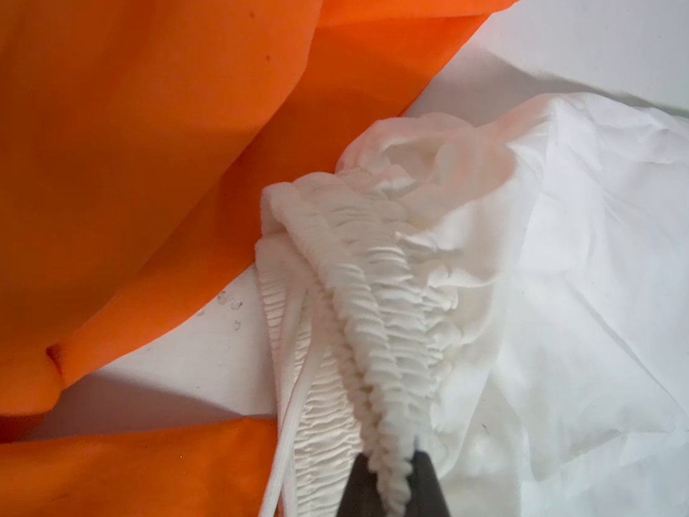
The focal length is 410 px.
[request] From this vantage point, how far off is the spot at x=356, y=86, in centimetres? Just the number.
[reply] 19.8
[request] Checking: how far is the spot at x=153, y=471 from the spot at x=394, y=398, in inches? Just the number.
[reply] 4.1
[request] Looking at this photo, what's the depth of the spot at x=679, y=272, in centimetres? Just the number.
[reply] 29.9
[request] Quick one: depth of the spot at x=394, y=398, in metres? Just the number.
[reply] 0.087
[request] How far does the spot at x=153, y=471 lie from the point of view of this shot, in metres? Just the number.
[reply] 0.150
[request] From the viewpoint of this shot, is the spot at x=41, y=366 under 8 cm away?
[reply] no
